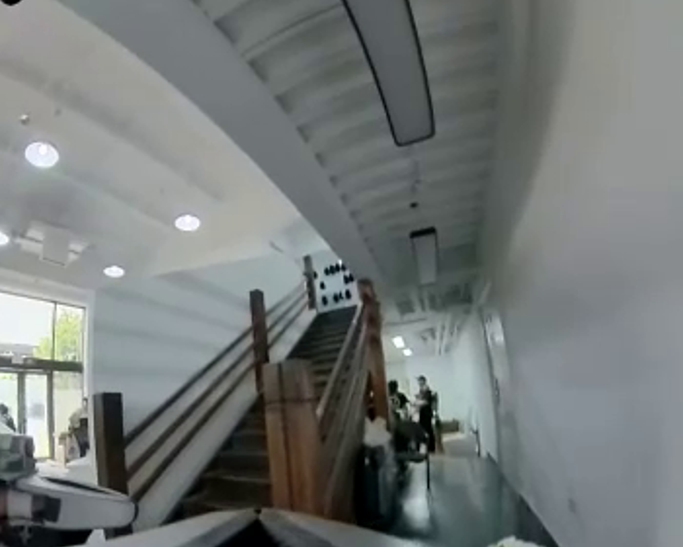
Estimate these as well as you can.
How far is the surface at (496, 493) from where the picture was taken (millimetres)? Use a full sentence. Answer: The range from the camera to the surface at (496, 493) is 2351mm.
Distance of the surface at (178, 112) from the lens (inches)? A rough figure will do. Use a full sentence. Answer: Relative to the camera, the surface at (178, 112) sits at a depth of 162in.
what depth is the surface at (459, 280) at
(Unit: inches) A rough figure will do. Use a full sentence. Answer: In this image, the depth of the surface at (459, 280) is roughly 145in.
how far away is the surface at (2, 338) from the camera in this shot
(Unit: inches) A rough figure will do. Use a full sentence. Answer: The camera sees the surface at (2, 338) at a depth of 136in.
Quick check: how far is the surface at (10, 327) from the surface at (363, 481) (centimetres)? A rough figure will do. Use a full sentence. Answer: The 3D distance between the surface at (10, 327) and the surface at (363, 481) comes to 732cm.
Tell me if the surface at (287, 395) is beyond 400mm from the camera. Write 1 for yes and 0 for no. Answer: 1
